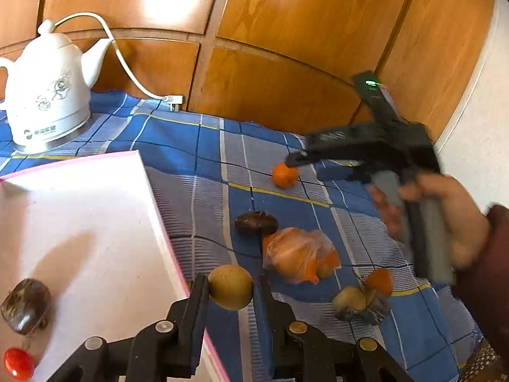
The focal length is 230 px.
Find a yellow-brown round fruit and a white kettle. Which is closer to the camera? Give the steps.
Yellow-brown round fruit: pixel (231, 286), depth: about 11.6 cm
White kettle: pixel (49, 96), depth: about 21.1 cm
Comparison: 11.6 < 21.1
Closer: yellow-brown round fruit
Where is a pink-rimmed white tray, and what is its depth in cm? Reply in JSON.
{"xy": [87, 199], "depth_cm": 22.0}
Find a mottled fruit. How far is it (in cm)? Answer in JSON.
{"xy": [355, 302], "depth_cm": 20.2}
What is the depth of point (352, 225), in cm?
33.0
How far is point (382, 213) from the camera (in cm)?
18.3
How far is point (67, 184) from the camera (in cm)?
22.4
